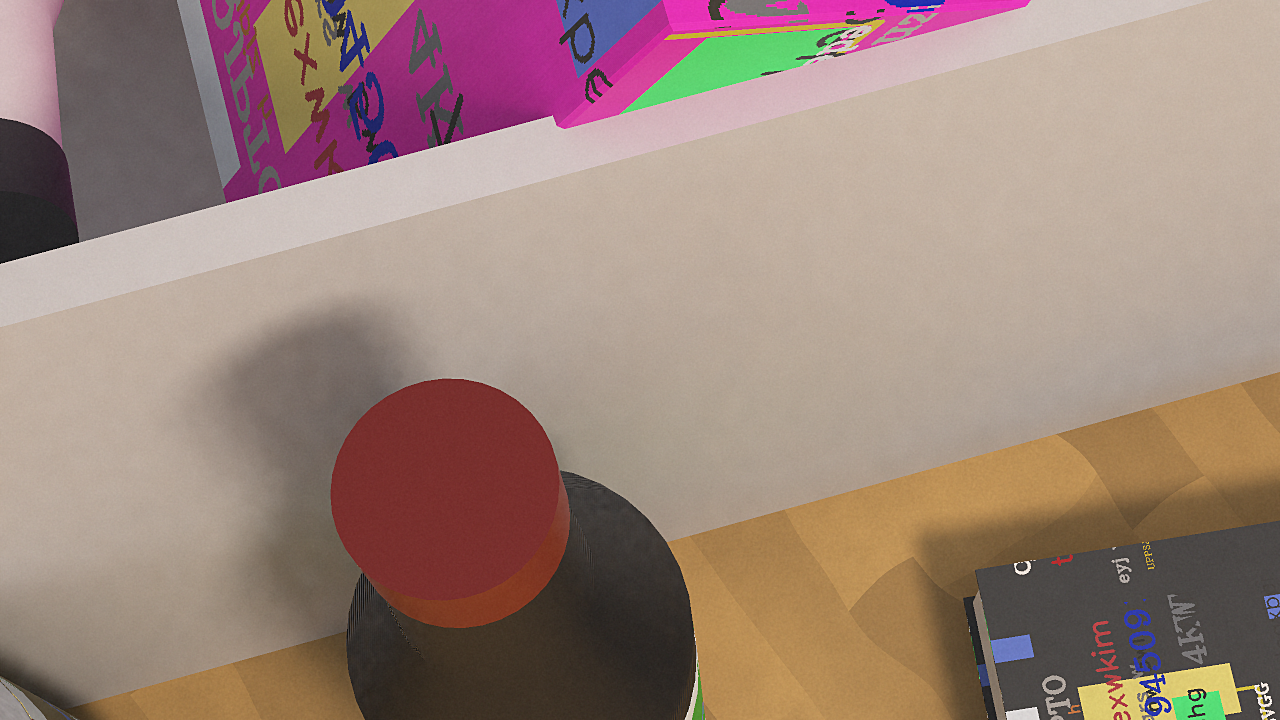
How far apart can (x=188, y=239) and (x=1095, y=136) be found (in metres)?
0.145

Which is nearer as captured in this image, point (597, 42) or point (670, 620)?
point (597, 42)

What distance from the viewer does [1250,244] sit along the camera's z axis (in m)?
0.413

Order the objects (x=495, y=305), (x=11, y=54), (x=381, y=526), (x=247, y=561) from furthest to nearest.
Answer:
1. (x=247, y=561)
2. (x=11, y=54)
3. (x=495, y=305)
4. (x=381, y=526)

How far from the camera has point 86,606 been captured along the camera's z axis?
0.429 metres

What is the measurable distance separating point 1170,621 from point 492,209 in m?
0.227

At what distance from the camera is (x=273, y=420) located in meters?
0.358

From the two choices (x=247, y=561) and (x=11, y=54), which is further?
(x=247, y=561)

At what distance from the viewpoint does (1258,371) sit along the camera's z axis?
1.663 ft

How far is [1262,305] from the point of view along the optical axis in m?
0.455

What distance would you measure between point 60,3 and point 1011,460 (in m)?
0.245

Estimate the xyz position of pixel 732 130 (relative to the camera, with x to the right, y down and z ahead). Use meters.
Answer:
(0.013, -0.033, 0.300)

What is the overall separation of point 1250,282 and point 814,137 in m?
0.163

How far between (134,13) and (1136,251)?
11.35 inches

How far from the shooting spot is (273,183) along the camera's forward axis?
1.305 feet

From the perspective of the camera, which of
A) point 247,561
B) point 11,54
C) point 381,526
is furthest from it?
point 247,561

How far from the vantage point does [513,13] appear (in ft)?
1.009

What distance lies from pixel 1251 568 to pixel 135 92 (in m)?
0.305

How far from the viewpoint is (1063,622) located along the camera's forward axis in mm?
465

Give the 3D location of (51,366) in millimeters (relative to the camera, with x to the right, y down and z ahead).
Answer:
(-88, 1, 313)

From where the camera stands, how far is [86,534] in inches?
15.25

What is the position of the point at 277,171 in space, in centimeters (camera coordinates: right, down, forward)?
(-6.8, -3.6, 39.5)
